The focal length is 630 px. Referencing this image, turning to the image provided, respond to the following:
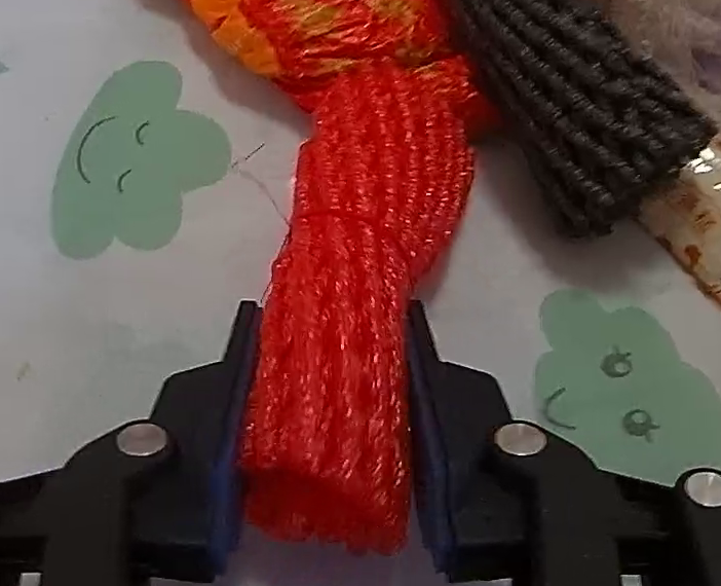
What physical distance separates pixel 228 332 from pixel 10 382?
48mm

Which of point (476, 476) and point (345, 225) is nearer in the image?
point (476, 476)

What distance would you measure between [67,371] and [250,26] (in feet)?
0.33

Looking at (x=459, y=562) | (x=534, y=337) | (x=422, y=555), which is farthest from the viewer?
(x=534, y=337)

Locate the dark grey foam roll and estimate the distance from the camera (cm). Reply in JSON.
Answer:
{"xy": [544, 56], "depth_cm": 14.3}

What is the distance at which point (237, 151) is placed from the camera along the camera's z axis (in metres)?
0.16

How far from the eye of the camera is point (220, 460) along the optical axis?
0.08m

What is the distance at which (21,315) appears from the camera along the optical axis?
0.413 feet

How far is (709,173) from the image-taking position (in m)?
0.15

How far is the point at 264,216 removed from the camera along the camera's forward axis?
150 mm

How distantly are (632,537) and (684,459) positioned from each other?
6.6 centimetres

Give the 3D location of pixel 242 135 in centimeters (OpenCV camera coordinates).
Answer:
(-3.1, -4.2, 16.4)

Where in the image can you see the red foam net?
(359,271)

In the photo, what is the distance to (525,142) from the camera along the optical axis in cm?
15.3

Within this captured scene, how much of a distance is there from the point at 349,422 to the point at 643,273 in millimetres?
100

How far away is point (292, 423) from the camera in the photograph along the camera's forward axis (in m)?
0.09

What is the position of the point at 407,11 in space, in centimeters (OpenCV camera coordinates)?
(1.4, -7.7, 16.2)

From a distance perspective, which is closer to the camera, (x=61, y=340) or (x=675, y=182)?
(x=61, y=340)

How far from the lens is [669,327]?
145mm
